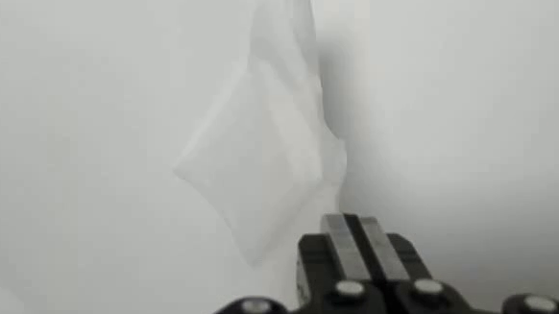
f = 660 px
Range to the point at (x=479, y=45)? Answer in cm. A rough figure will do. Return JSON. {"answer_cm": 30}
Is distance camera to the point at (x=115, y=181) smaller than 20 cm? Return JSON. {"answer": false}
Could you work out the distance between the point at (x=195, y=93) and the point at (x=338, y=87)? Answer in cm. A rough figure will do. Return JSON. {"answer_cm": 7}
